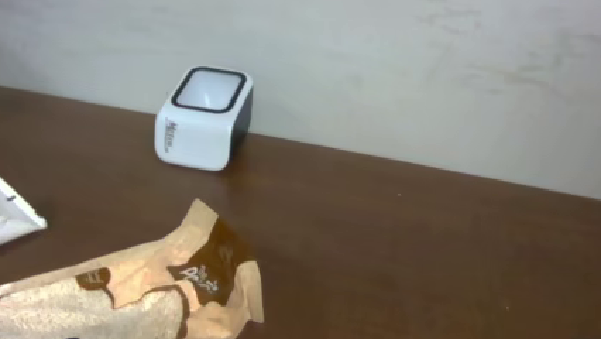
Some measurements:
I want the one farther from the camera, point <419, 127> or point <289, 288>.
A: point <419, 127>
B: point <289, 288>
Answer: A
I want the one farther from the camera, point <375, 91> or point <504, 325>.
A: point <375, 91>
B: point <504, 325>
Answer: A
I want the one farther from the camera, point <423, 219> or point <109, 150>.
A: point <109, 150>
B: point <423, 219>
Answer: A
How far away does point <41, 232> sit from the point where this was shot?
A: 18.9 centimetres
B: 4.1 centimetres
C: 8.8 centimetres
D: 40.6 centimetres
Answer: D
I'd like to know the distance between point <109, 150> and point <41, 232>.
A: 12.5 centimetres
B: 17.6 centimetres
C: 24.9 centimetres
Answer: B
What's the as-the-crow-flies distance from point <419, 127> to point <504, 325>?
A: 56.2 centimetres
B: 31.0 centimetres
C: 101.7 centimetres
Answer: B
